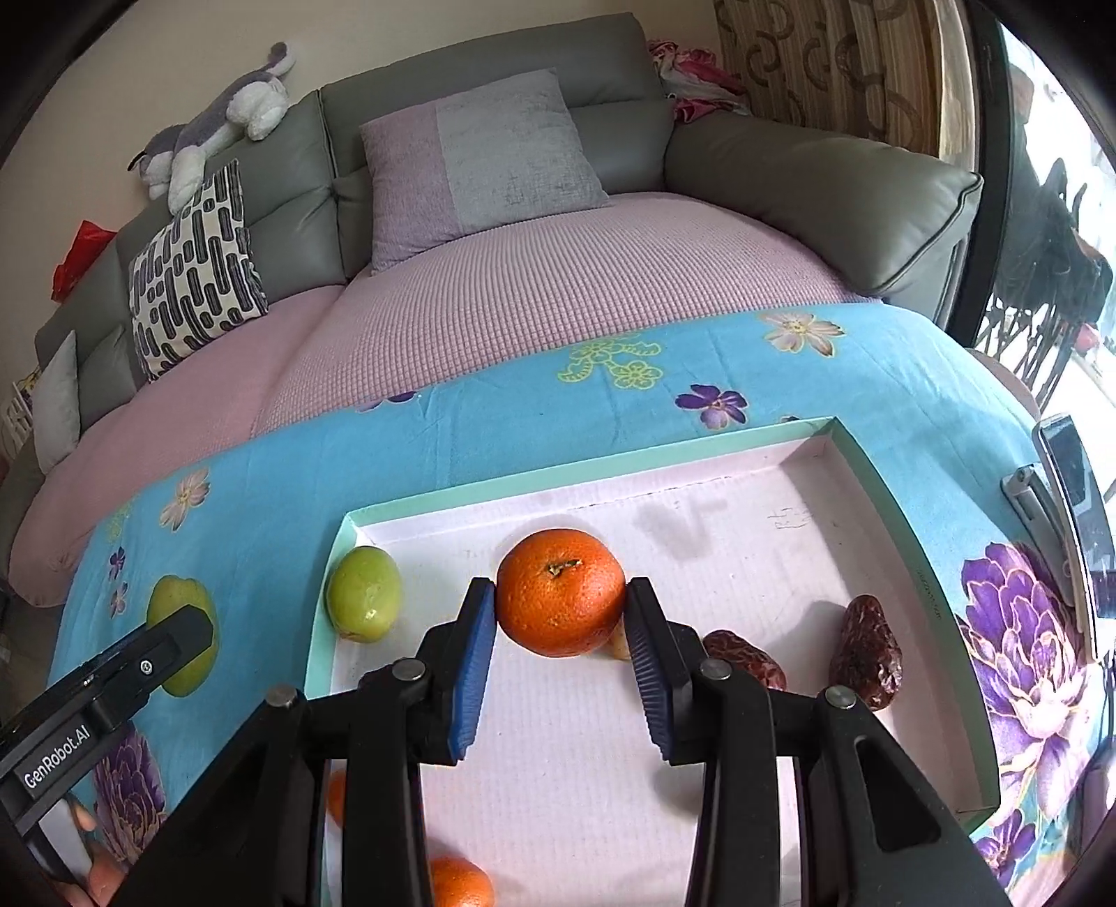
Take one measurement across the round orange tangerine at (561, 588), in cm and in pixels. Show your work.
Actual size ≈ 3.7 cm
Edges: (560, 528), (563, 658)
Apparent size = √((563 - 560)² + (658 - 528)²) = 130 px
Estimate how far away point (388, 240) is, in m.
0.58
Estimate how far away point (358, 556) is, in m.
0.19
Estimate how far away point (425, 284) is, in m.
0.49
